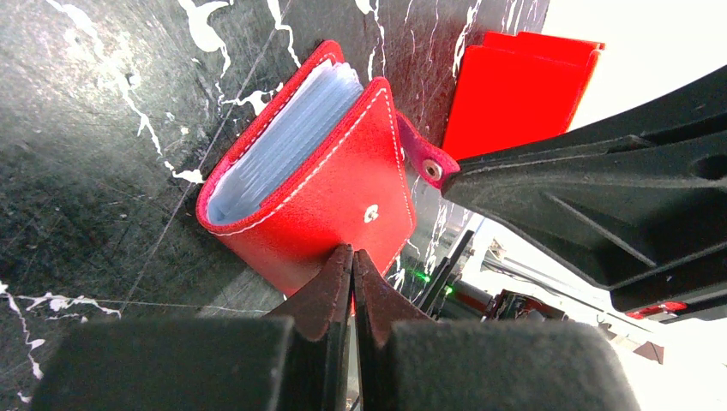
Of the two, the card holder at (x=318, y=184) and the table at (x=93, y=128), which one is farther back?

card holder

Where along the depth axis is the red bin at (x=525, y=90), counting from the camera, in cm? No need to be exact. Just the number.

24

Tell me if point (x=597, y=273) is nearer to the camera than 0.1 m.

no

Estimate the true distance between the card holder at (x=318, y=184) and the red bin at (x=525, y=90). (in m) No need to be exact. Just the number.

0.19

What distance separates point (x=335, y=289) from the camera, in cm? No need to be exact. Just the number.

10

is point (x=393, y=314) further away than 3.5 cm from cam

yes

